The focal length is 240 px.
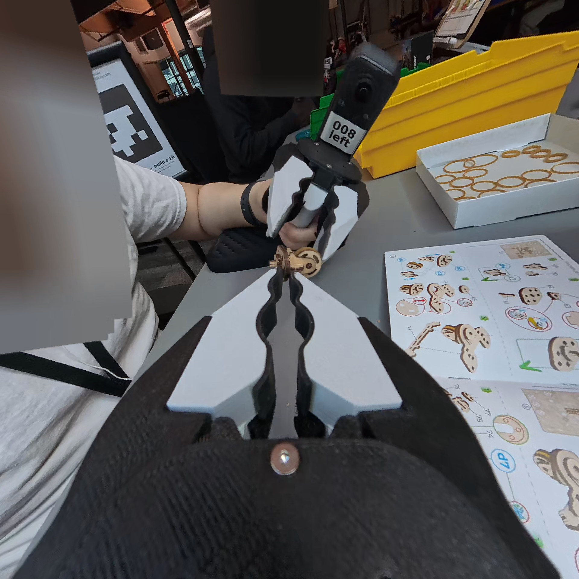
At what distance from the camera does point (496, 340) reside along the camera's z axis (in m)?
0.17

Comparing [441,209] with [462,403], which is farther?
[441,209]

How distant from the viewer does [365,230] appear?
0.33m

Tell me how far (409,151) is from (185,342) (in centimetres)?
46.2

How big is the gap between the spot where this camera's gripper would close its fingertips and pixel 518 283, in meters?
0.19

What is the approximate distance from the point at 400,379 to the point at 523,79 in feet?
1.64

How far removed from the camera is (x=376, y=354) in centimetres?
7.9

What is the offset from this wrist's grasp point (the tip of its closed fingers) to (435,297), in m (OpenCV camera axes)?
(0.128, 0.020, 0.056)

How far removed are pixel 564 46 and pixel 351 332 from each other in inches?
20.02

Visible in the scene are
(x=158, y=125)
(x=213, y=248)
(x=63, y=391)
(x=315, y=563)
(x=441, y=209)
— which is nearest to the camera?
(x=315, y=563)

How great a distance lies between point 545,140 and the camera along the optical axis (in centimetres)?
34.7

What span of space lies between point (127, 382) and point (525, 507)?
1.194 feet

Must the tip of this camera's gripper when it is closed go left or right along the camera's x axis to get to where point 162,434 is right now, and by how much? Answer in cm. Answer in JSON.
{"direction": "left", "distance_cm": 2.9}

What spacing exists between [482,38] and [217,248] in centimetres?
391.2

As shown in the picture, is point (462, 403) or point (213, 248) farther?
point (213, 248)

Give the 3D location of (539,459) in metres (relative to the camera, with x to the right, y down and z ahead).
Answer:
(0.129, 0.088, 0.126)

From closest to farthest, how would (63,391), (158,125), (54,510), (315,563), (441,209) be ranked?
(315,563) < (54,510) < (63,391) < (441,209) < (158,125)

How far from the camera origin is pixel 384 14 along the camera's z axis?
4134 mm

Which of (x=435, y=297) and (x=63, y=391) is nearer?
(x=435, y=297)

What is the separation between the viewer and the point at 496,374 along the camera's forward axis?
162 mm

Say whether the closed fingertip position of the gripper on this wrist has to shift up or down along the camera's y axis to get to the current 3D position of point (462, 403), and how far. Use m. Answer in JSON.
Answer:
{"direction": "down", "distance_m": 0.085}

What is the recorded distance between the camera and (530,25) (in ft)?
7.66

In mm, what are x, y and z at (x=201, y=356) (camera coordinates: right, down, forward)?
(-28, 22, 78)

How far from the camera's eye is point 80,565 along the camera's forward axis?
3.8cm

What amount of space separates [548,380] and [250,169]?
1109 mm

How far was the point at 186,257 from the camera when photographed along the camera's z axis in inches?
81.89

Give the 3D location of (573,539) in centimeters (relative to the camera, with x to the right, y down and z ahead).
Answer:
(12.5, 11.0, 10.7)
